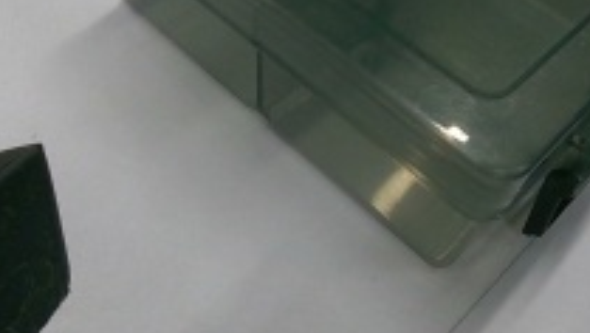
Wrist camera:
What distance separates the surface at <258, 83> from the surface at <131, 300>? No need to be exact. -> 6 centimeters
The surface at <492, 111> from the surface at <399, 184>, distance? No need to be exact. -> 3 centimeters
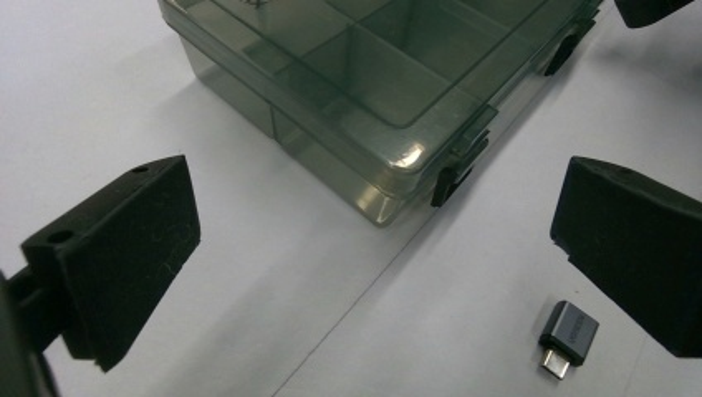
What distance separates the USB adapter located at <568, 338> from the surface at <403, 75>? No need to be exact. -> 11 centimeters
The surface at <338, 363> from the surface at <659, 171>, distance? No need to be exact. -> 19 centimeters
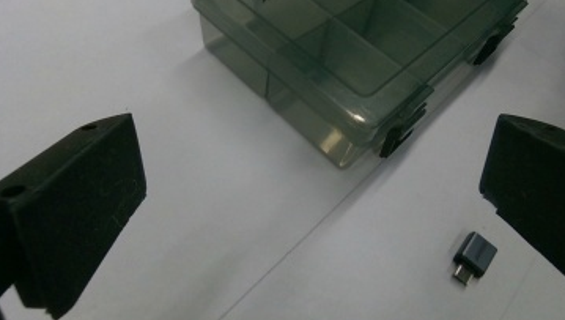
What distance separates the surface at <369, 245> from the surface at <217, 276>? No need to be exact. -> 8 centimeters
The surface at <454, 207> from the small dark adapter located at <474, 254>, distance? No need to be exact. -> 3 centimeters
